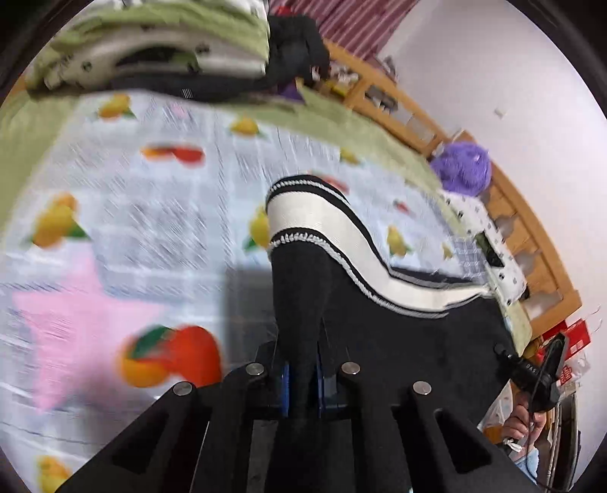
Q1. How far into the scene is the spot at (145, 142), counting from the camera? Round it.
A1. Approximately 23 cm.

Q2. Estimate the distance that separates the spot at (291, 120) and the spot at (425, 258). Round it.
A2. Approximately 45 cm.

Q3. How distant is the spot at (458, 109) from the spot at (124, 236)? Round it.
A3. Approximately 205 cm.

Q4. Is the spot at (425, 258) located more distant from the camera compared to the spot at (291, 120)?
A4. No.

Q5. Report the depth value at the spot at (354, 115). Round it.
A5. Approximately 86 cm.

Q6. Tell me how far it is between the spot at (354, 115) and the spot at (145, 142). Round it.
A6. Approximately 91 cm.

